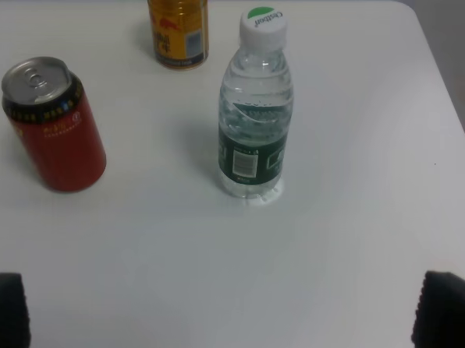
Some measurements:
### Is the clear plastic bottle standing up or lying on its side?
The clear plastic bottle is standing upright.

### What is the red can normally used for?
It is normally used to hold a drink.

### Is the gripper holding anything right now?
No, the gripper's jaws are apart with nothing held between them.

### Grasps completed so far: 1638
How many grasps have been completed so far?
1638 grasps

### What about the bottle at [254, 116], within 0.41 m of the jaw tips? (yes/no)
Yes.

